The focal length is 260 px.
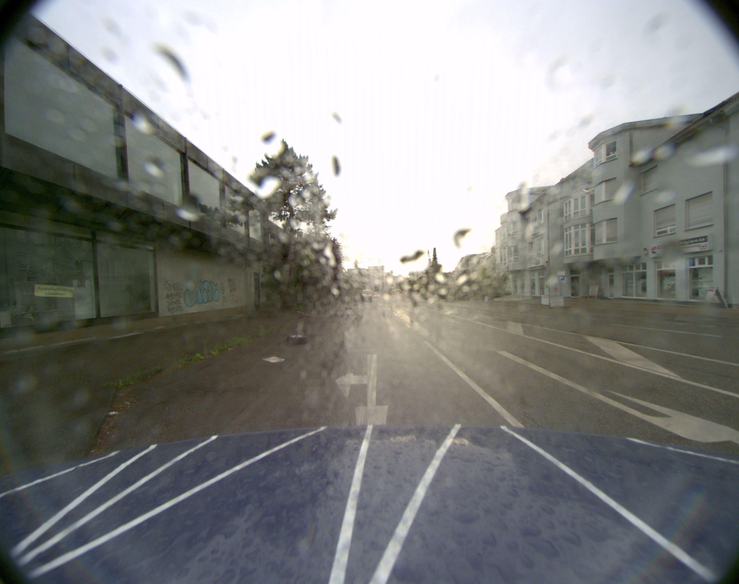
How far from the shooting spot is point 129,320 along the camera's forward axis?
8788 millimetres

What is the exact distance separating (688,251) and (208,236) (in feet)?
81.0

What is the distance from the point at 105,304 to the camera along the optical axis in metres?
9.64

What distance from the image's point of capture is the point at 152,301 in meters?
9.96

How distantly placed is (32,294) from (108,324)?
1.78m

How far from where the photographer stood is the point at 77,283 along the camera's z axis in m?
7.44

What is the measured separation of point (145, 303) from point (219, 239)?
422 centimetres

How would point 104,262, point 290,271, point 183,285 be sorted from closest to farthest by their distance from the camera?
1. point 104,262
2. point 183,285
3. point 290,271

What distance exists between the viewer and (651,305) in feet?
52.5

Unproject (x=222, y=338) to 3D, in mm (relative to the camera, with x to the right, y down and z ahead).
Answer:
(-5173, 1506, 9032)

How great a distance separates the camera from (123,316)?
10.4m

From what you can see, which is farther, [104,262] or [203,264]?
[203,264]

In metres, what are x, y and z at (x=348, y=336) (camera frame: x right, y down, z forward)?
(-0.89, 1.60, 10.15)

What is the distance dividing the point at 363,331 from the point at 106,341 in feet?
27.7

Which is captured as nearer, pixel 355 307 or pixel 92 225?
pixel 92 225

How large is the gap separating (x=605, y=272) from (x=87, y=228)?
30438mm

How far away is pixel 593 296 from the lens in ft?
74.9

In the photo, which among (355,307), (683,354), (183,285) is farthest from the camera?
(355,307)

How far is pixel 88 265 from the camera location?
301 inches

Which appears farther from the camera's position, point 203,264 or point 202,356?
point 203,264

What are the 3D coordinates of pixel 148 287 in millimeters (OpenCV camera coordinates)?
(-8478, -266, 9908)

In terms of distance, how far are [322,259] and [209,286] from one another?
17163mm

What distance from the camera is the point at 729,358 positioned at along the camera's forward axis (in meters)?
5.47
